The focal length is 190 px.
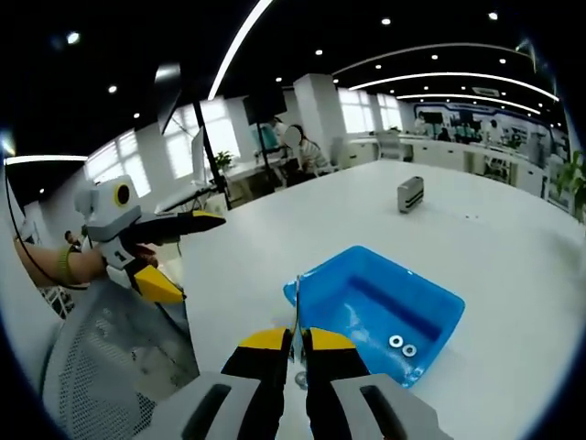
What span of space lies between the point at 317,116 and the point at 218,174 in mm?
3418

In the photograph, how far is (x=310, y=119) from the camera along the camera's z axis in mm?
3560

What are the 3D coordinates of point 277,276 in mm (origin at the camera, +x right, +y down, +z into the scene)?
(-29, 69, 316)

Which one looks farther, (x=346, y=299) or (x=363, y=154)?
(x=363, y=154)

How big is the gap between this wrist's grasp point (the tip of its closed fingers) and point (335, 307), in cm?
12.0

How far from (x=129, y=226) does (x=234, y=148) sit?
4.348 metres

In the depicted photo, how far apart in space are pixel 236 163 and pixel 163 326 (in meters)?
4.306

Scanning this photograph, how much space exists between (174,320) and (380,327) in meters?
0.283

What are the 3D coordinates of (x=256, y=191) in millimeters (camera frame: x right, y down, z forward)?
(-574, -654, 2789)

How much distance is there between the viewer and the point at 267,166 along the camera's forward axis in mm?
1826

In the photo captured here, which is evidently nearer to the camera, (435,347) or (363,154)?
(435,347)

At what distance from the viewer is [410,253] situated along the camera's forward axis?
288 millimetres

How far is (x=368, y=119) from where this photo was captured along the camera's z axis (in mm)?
5028

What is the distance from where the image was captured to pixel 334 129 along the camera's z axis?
366.2 centimetres

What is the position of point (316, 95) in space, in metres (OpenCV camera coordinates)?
(0.423, -2.807, 3.145)

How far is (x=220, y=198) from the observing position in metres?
0.631

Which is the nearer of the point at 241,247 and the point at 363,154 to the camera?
the point at 241,247

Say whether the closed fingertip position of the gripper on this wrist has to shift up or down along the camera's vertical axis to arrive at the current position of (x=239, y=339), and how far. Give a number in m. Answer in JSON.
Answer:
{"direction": "down", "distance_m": 0.072}

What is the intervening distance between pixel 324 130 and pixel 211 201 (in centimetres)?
365.2

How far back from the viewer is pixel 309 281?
227 millimetres

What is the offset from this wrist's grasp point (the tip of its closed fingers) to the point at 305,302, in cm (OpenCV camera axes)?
(0.8, 2.2, 10.5)

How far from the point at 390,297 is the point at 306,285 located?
10.9cm

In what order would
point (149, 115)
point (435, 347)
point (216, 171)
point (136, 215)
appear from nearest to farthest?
point (435, 347) → point (136, 215) → point (216, 171) → point (149, 115)

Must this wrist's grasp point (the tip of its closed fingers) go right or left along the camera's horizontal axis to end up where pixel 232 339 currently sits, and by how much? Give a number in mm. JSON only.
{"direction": "left", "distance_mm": 86}

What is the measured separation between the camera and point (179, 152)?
3225 millimetres

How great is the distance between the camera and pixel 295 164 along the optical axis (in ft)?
8.150

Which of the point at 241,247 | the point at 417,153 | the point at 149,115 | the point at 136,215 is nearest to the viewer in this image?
the point at 136,215
